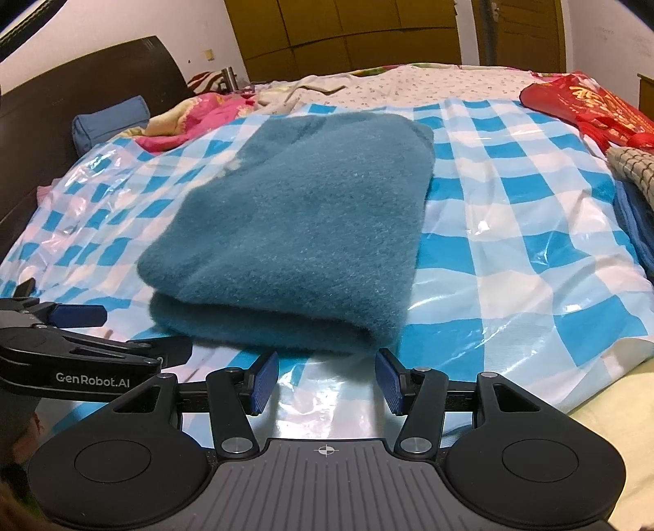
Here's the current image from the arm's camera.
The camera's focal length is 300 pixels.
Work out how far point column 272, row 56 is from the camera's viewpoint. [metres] Roughly 1.905 m from the viewpoint.
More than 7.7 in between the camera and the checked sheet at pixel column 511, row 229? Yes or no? yes
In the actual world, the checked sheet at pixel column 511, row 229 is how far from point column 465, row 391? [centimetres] About 22.7 cm, straight-line.
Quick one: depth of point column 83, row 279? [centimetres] About 35.3 cm.
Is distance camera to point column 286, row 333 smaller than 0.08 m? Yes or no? no
